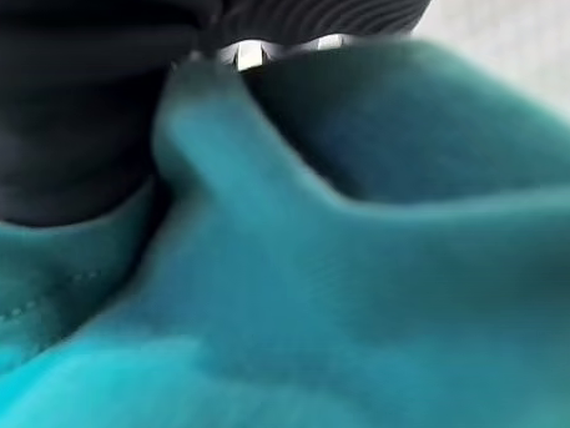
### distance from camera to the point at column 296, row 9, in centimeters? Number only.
8.3

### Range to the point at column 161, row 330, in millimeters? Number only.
66

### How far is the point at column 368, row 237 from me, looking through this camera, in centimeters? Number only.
7.1

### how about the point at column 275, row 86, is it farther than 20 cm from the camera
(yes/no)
No.

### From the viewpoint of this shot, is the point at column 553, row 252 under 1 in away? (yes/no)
No.

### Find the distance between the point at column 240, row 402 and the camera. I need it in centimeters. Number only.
6.0

